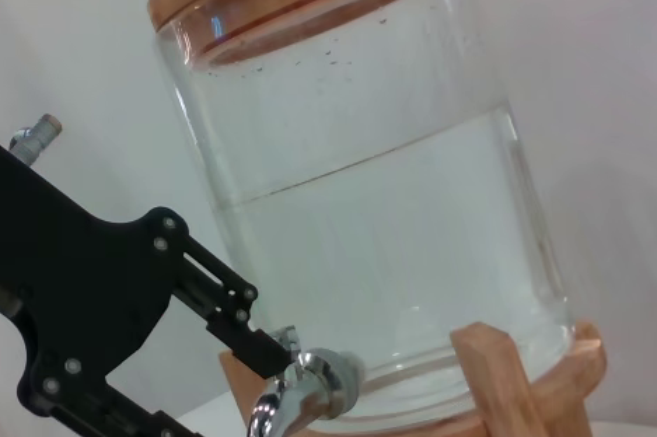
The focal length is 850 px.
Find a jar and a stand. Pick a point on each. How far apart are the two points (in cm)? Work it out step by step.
Jar: pixel (343, 97), depth ≈ 36.9 cm
Stand: pixel (530, 430), depth ≈ 35.4 cm
Difference across the image ≈ 16.1 cm
Depth difference = 36.9 − 35.4 = 1.5 cm
Straight-line distance = √(difference across the image² + depth difference²) = √(16.1² + 1.5²) = 16.2 cm
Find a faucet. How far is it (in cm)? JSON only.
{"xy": [321, 391], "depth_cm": 39.6}
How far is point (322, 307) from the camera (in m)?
0.40
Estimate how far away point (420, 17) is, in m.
0.37
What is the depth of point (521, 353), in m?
0.38
